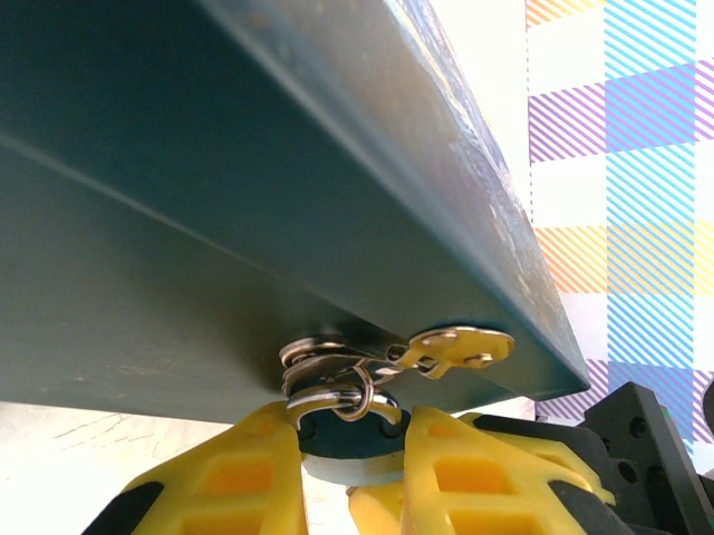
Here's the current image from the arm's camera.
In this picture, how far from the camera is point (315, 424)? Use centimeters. about 8.3 cm
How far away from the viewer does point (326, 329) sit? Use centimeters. about 8.1 cm
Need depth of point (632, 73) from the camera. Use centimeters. about 51.5 cm
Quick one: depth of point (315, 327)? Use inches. about 3.2 in
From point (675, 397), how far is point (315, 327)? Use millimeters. about 616 mm
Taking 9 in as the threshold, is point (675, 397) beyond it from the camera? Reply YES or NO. YES
